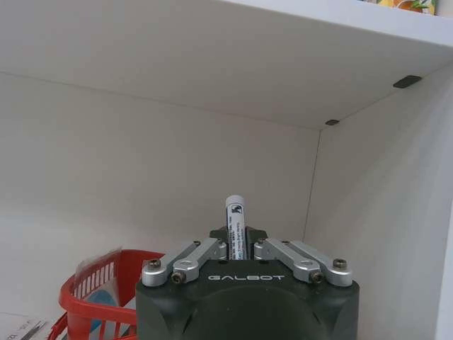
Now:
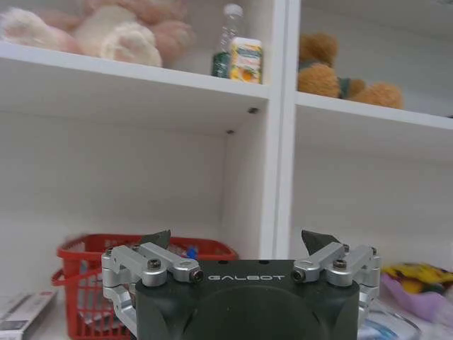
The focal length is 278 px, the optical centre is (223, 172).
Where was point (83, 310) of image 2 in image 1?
out of view
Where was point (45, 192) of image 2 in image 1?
[74, 186]
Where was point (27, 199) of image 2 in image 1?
[52, 193]
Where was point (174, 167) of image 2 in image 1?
[243, 167]
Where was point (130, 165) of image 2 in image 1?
[184, 159]
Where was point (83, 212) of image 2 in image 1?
[118, 218]
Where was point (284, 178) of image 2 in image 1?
out of view
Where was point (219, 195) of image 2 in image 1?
[303, 213]
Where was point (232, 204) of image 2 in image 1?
[331, 233]
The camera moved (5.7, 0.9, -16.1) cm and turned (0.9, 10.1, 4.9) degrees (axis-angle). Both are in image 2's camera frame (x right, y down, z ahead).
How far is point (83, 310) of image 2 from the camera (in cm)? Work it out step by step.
Match in image 1: out of view, so can't triangulate
Estimated depth ~ 35.1 cm
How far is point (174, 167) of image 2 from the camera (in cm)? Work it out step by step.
Match in image 1: (243, 167)
Lens distortion: small
Without the rotation = (243, 167) rotated by (-0.9, -10.1, -4.9) degrees = (194, 172)
Shift in x = 194 - 174 = 20 px
Pixels from centre = 194 - 223 = -29 px
Depth = (focal length * move right - pixels from centre * move ahead) / shift = (278 * 5.7 - (-29) * (-16.1)) / 20 = (1584.6 - 466.9) / 20 = 1117.7 / 20 = 55.9 cm
